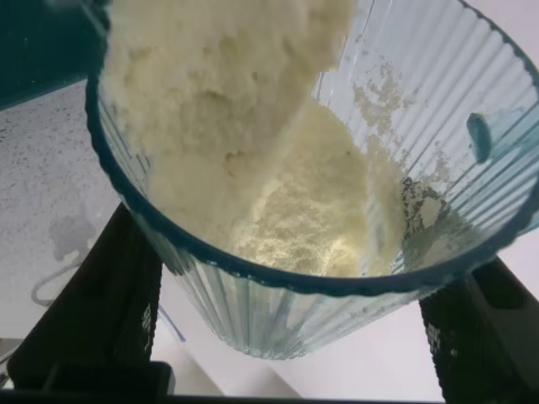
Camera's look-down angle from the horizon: 5°
